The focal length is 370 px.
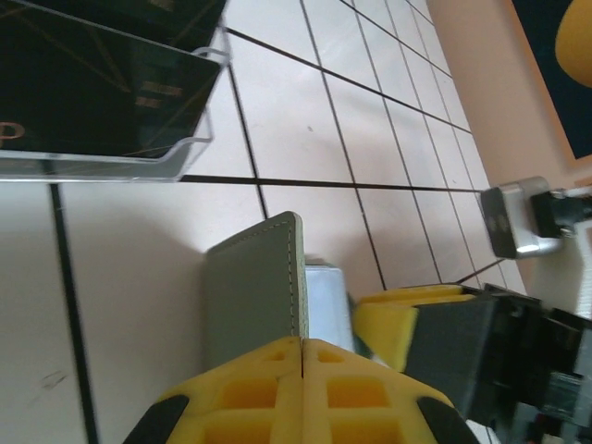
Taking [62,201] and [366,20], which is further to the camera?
[366,20]

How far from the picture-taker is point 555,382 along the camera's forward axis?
0.150m

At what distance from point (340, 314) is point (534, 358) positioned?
0.091m

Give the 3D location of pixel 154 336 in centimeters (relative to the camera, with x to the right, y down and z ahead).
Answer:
(-5.4, 4.3, 14.0)

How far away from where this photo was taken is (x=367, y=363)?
0.251 feet

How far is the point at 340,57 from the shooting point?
32.5 centimetres

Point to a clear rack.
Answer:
(186, 153)

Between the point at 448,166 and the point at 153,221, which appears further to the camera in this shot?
the point at 448,166

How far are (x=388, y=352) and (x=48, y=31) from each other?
18.3 centimetres

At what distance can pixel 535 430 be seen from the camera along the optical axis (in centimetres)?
16.1

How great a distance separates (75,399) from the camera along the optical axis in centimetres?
11.6

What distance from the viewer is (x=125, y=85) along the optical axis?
0.396 feet

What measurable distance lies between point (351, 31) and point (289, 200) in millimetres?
232

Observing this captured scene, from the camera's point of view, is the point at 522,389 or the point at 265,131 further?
the point at 265,131

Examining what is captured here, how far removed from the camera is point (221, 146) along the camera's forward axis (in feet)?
0.635

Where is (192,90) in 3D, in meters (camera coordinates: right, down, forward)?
(-0.038, -0.050, 0.137)

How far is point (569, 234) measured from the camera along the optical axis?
177mm
